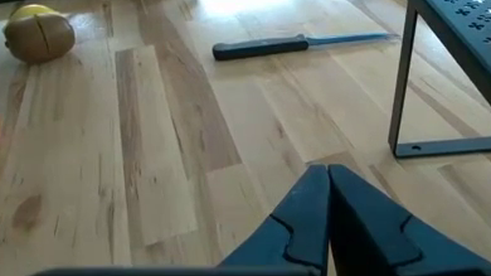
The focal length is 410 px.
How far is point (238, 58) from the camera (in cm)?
45.0
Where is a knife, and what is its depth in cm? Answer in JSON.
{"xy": [258, 47], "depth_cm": 44.9}
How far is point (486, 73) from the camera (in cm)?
16.6
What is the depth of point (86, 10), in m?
0.564
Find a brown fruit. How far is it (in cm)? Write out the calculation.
Pixel: (40, 37)
Edges: (34, 16), (46, 61)
Size in pixels = √((46 − 34)² + (61 − 16)²) = 47 px
Actual size ≈ 4.9 cm
Depth = focal length × actual size / size in pixels = 410 × 4.9 / 47 = 42.7 cm
